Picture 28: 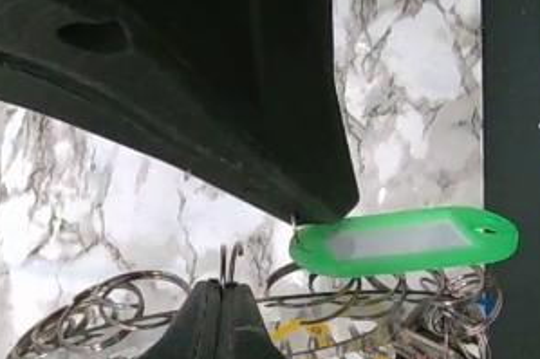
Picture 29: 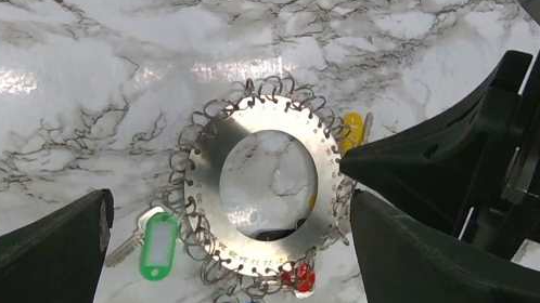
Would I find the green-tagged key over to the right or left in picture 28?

Right.

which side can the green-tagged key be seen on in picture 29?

Left.

